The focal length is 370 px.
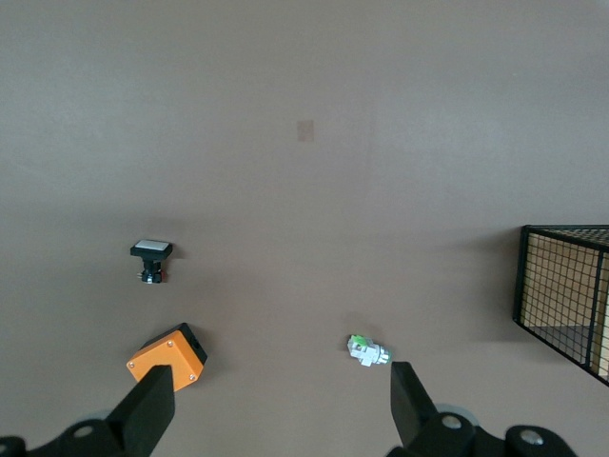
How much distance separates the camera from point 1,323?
0.567 meters

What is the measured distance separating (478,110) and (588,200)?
8.84 inches

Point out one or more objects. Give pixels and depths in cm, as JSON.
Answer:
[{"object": "orange box", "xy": [168, 356], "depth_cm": 51.5}]

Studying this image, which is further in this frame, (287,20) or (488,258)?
(488,258)

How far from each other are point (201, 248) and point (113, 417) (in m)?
0.453

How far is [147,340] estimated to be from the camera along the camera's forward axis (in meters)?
0.579

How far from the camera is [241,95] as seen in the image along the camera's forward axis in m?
0.521

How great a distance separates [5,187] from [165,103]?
0.266 meters

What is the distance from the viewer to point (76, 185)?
53.5cm

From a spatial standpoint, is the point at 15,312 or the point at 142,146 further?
the point at 15,312

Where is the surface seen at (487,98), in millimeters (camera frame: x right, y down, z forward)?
(261, -195, 531)

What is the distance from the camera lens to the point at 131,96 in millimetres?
517

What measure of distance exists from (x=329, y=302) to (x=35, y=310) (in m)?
0.456

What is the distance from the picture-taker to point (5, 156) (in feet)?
1.724

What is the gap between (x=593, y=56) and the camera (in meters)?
0.525

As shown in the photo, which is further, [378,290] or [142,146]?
[378,290]

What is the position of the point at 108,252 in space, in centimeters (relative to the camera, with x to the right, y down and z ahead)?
(-30.0, 3.0, 55.4)

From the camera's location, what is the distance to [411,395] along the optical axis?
0.397 ft
